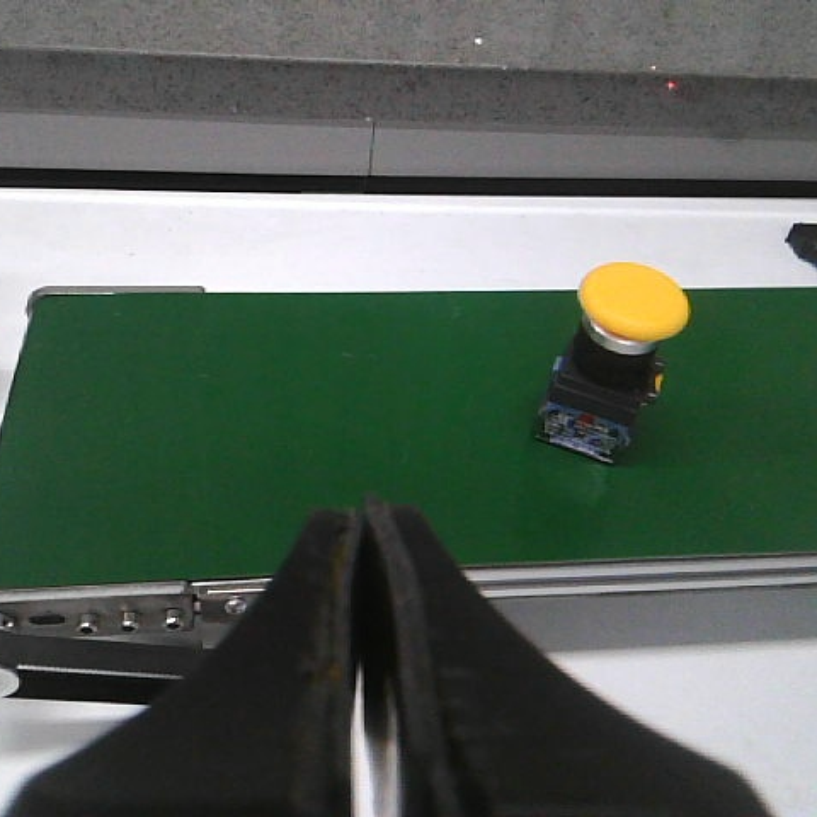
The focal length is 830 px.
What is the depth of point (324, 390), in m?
0.356
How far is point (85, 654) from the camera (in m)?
0.279
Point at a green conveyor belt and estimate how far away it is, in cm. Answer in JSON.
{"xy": [179, 424], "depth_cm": 33.8}
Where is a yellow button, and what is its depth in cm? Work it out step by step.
Location: (630, 298)
Endpoints: (582, 284), (686, 318)
Apparent size = √((686 − 582)² + (318 − 284)²) = 109 px
Real size ≈ 3.7 cm
Distance from the camera = focal length × real size ÷ apparent size = 830 × 3.7 ÷ 109 = 28.2 cm
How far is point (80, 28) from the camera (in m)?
0.501
